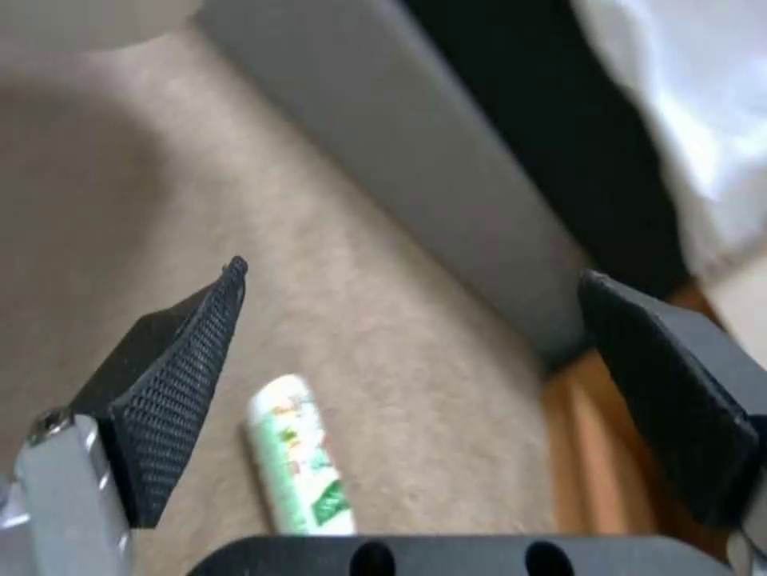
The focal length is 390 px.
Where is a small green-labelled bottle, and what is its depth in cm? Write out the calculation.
Location: (299, 456)
Edge pixels: (258, 474), (328, 451)
Span in pixels = √((328 - 258)² + (474 - 451)²) = 74 px
Actual span ≈ 5.4 cm
Depth = focal length × actual span / span in pixels = 390 × 5.4 / 74 = 28.5 cm
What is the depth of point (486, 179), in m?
0.553
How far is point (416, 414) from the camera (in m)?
0.460
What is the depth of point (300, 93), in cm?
51.7
